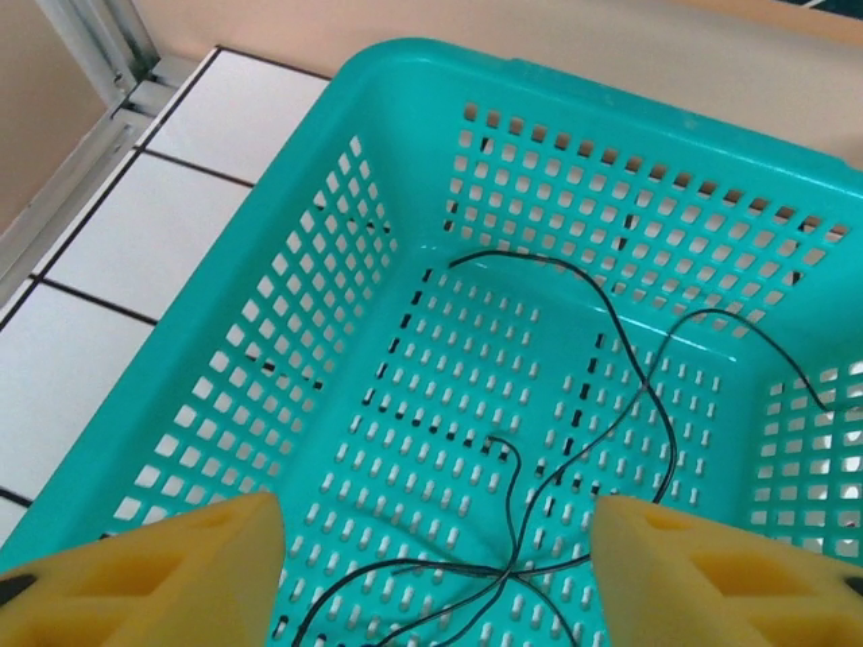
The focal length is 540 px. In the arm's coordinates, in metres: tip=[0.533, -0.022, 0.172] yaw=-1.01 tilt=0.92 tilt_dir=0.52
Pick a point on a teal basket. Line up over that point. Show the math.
Teal basket: at (568, 82)
Going straight down, the gripper lands at: (412, 562)
Offset right in the picture ≈ 0.057 m
Offset up in the picture ≈ 0.176 m
Picture right, in the arm's axes = (cos(yaw), sin(yaw)) = (cos(-1.01), sin(-1.01)) = (0.532, -0.847)
Picture up, in the arm's axes = (-sin(yaw), cos(yaw)) = (0.847, 0.532)
Move = offset right × picture right + offset up × picture up = 0.057 × (0.532, -0.847) + 0.176 × (0.847, 0.532) = (0.179, 0.045) m
Goal = tip + move = (0.533, -0.022) + (0.179, 0.045) = (0.712, 0.023) m
Length of the move = √(0.179² + 0.045²) = 0.185 m
Already lined up (within 0.02 m)? 0.185 ≥ 0.02, so no
